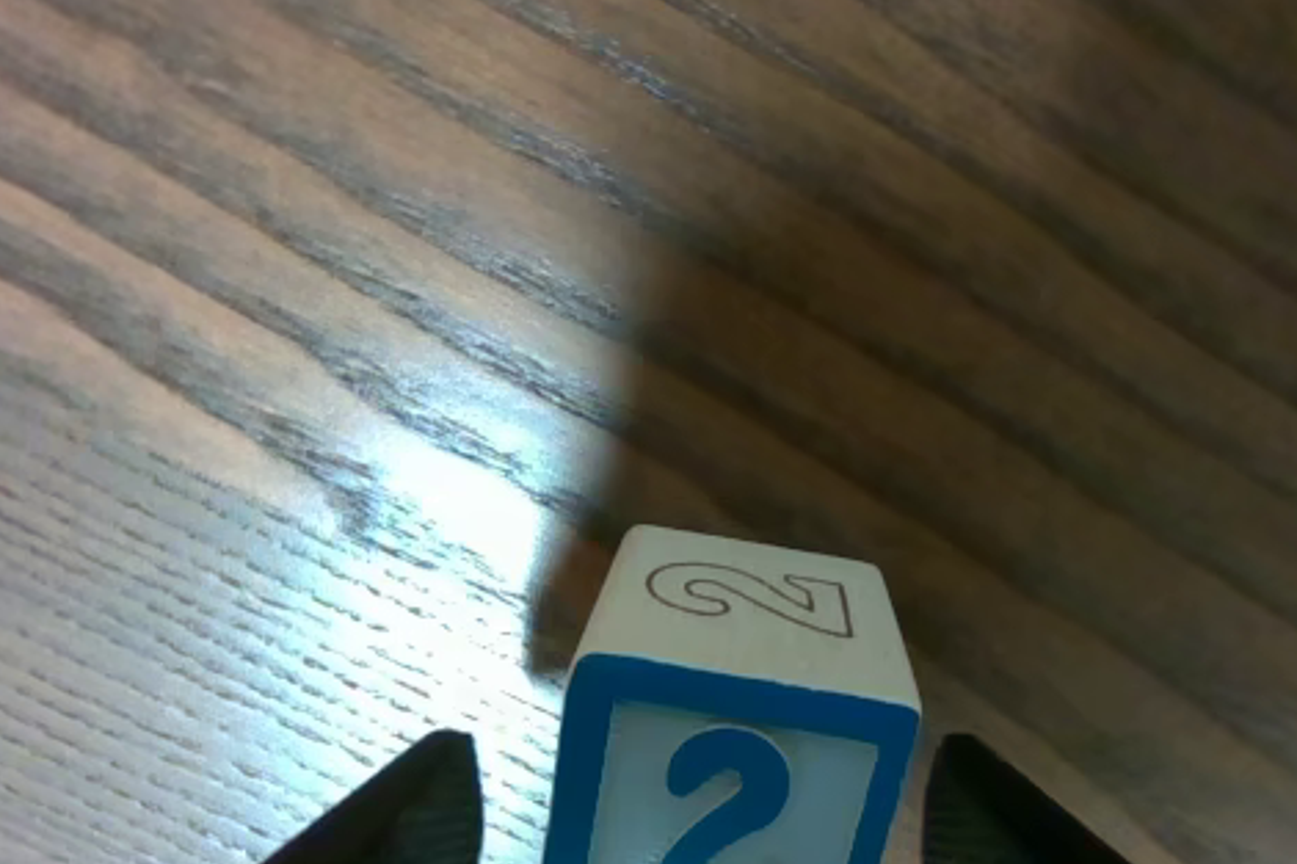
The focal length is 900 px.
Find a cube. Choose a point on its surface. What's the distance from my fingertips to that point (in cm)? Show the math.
Where the fingertips would meet: pixel (684, 781), depth ≈ 9.5 cm
Cube: pixel (738, 727), depth ≈ 7.7 cm
Forward = object depth − fingertip depth = 7.7 − 9.5 = -1.8 cm
Right of the fingertips ≈ 0.5 cm
Down from the fingertips ≈ -1.1 cm
Distance = √(forward² + right² + down²) = √((-1.8)² + 0.5² + (-1.1)²) = 2.2 cm
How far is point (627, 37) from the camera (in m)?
0.09
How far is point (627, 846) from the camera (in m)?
0.08
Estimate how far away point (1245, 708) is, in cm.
10.5
